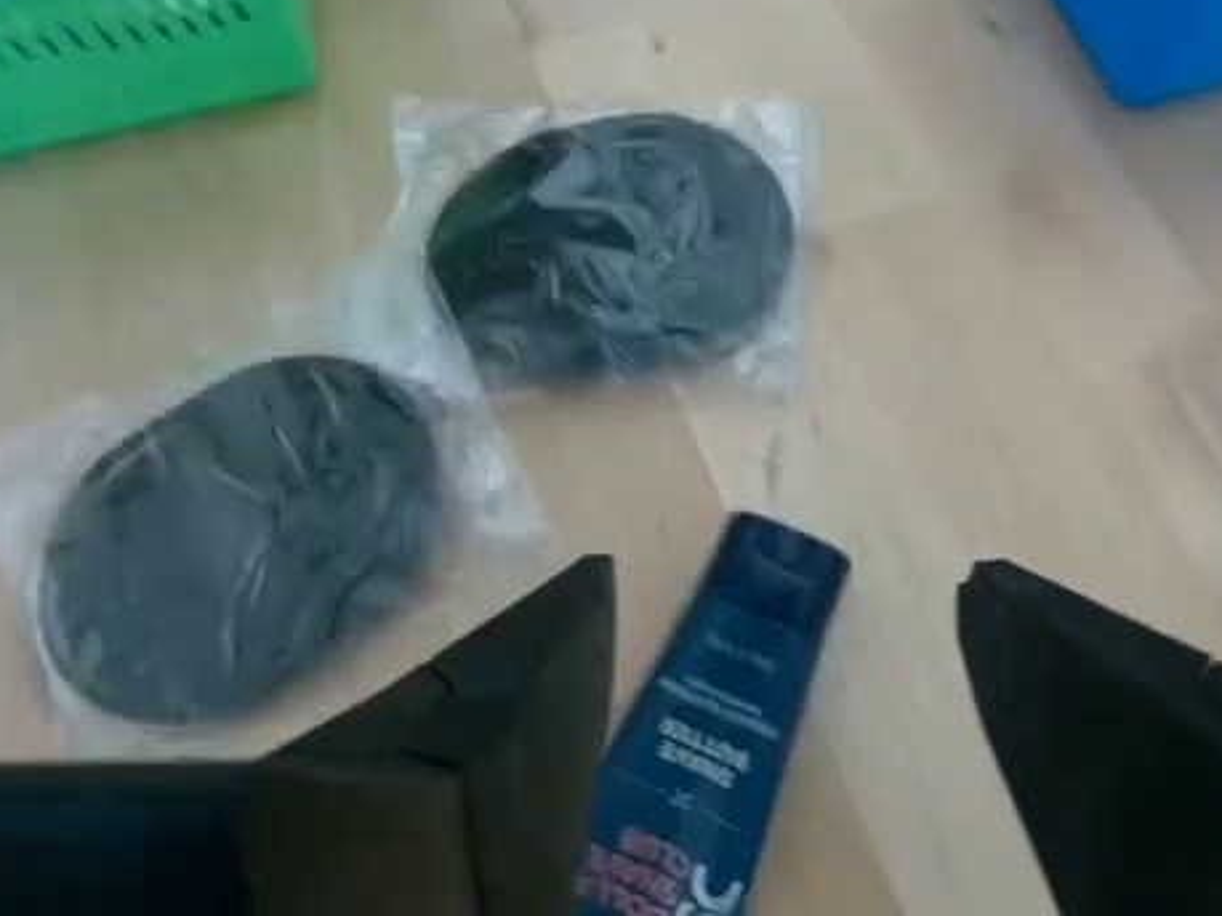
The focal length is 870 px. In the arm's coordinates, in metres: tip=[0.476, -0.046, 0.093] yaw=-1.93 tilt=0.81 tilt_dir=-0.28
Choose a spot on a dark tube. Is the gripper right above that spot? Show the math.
Dark tube: pixel (709, 725)
Where the gripper would land: (784, 686)
Gap right in the picture ≈ -0.014 m
Gap up in the picture ≈ -0.007 m
Picture right, in the arm's axes = (cos(yaw), sin(yaw)) = (cos(-1.93), sin(-1.93)) = (-0.352, -0.936)
Picture up, in the arm's axes = (-sin(yaw), cos(yaw)) = (0.936, -0.352)
Move = gap right × picture right + gap up × picture up = -0.014 × (-0.352, -0.936) + (-0.007) × (0.936, -0.352) = (-0.002, 0.016) m
Target = tip + move = (0.476, -0.046) + (-0.002, 0.016) = (0.474, -0.030) m
Length of the move = √((-0.002)² + 0.016²) = 0.016 m
Lined up (within 0.02 m)? 0.016 < 0.02, so yes
